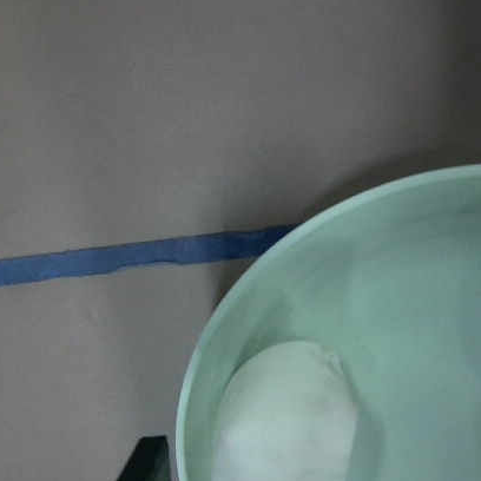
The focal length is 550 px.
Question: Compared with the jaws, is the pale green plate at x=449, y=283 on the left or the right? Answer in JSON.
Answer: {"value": "right"}

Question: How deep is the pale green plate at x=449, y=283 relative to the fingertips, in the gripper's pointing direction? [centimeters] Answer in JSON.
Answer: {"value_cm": 2.8}

